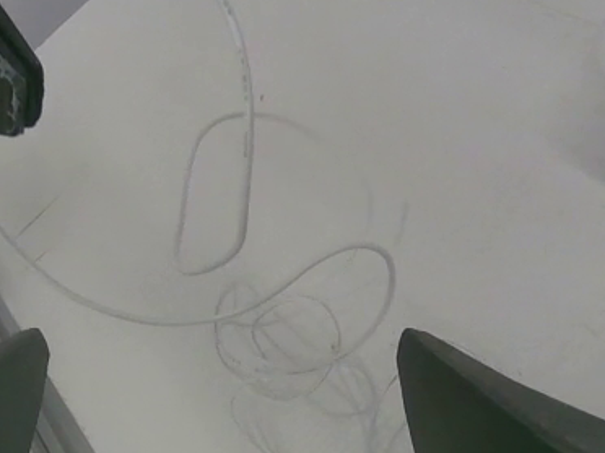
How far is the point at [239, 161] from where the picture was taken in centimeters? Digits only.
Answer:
50.4
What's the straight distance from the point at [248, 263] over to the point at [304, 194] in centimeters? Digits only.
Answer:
6.6
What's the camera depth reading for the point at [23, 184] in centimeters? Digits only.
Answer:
57.2
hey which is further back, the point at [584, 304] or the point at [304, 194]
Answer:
point at [304, 194]
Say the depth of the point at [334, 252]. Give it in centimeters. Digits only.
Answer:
43.4
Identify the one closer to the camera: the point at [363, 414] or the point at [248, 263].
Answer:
point at [363, 414]
